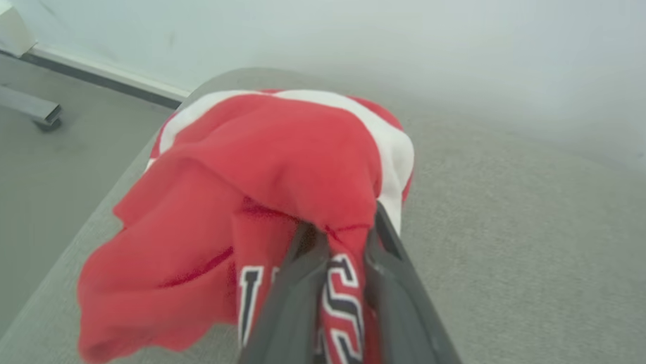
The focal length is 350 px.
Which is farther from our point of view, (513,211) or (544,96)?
(544,96)

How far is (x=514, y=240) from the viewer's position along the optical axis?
10.13 inches

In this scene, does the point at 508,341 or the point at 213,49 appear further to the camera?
the point at 213,49

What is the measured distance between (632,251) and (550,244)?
7.3 centimetres

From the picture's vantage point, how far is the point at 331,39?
0.482 metres

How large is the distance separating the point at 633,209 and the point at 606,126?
0.691 ft

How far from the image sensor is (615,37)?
0.359 metres

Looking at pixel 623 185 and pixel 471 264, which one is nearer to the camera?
pixel 471 264

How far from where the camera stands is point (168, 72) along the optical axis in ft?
2.145

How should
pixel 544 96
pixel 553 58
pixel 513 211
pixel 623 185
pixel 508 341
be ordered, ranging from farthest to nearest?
pixel 544 96, pixel 553 58, pixel 623 185, pixel 513 211, pixel 508 341

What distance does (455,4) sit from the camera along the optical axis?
39.2 centimetres

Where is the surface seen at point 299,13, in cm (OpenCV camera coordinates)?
(-3.1, -22.6, 46.7)

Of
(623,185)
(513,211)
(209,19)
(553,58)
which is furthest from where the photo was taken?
(209,19)

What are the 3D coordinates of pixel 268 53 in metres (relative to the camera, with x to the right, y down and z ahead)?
(-0.082, -0.198, 0.537)

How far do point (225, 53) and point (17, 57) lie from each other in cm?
53.3

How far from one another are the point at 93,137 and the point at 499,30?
0.755 m

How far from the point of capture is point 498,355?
0.686 feet

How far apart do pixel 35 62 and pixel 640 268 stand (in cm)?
106.2

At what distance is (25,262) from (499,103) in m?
0.797

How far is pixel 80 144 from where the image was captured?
70.3cm

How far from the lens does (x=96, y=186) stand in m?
0.653

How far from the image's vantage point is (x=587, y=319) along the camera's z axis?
0.224m

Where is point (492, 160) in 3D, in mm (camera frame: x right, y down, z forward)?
(156, -20, 308)
